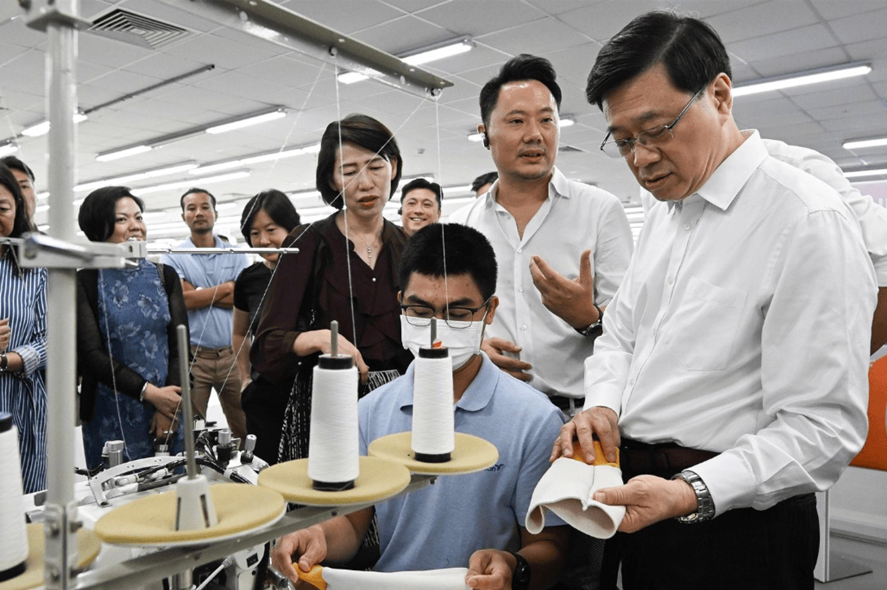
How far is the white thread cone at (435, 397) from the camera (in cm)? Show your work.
Endpoints: (432, 347), (432, 462)
Real span ≈ 19.6 cm
Span in the image = 462 - 347 = 115 px
Focal length ≈ 620 px
Depth = focal length · real span / span in the image = 620 · 19.6 / 115 = 105.7 cm
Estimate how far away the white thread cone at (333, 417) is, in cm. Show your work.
Endpoints: (335, 369), (333, 483)
Real span ≈ 16.9 cm
Span in the image = √((335 - 333)² + (483 - 369)²) = 114 px
Depth = focal length · real span / span in the image = 620 · 16.9 / 114 = 91.9 cm
